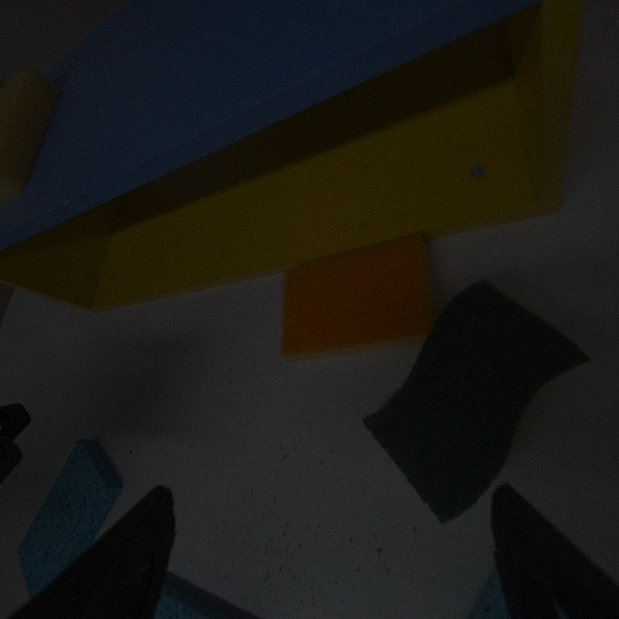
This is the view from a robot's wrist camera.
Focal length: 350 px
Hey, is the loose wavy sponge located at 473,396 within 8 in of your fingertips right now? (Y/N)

Y

